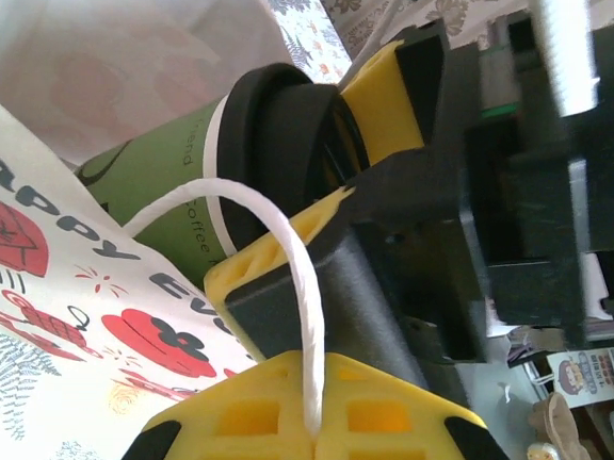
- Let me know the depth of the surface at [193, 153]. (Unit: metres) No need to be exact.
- It's 0.12 m away.
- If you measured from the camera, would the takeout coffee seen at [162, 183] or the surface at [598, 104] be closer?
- The surface at [598, 104], I think.
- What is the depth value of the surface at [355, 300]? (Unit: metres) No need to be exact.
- Maybe 0.08 m.
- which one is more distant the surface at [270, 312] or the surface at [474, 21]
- The surface at [474, 21], by depth.
